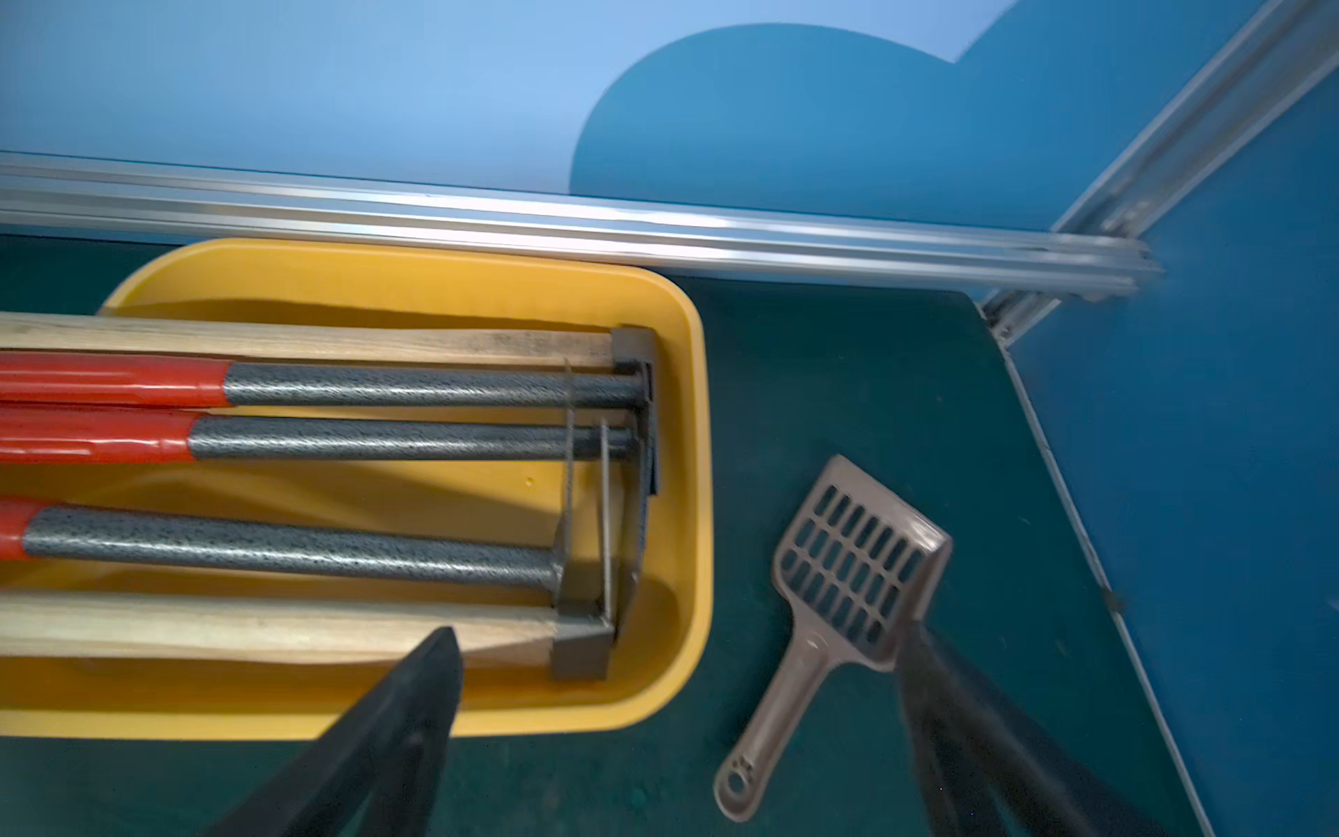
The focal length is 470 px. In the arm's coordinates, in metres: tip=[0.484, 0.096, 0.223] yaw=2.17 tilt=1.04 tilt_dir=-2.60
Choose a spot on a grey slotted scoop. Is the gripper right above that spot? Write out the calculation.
Grey slotted scoop: at (862, 553)
Spot straight below the gripper: (640, 703)
Offset right in the picture ≈ 0.147 m
Offset up in the picture ≈ 0.085 m
Picture right, in the arm's axes = (cos(yaw), sin(yaw)) = (cos(2.17), sin(2.17)) = (-0.564, 0.826)
Picture up, in the arm's axes = (-sin(yaw), cos(yaw)) = (-0.826, -0.564)
Move = offset right * picture right + offset up * picture up = 0.147 * (-0.564, 0.826) + 0.085 * (-0.826, -0.564) = (-0.153, 0.073) m
Target = tip + move = (0.484, 0.096) + (-0.153, 0.073) = (0.331, 0.169) m
Distance to move = sqrt((-0.153)^2 + 0.073^2) = 0.170 m
Lined up (within 0.02 m)? 0.170 >= 0.02, so no
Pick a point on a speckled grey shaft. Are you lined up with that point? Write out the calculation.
Speckled grey shaft: at (379, 556)
Spot straight below the gripper: (640, 703)
Offset right in the picture ≈ -0.139 m
Offset up in the picture ≈ 0.061 m
Picture right, in the arm's axes = (cos(yaw), sin(yaw)) = (cos(2.17), sin(2.17)) = (-0.564, 0.826)
Picture up, in the arm's axes = (-sin(yaw), cos(yaw)) = (-0.826, -0.564)
Move = offset right * picture right + offset up * picture up = -0.139 * (-0.564, 0.826) + 0.061 * (-0.826, -0.564) = (0.028, -0.149) m
Target = tip + move = (0.484, 0.096) + (0.028, -0.149) = (0.512, -0.053) m
Distance to move = sqrt(0.028^2 + (-0.149)^2) = 0.152 m
Lined up (within 0.02 m)? 0.152 >= 0.02, so no
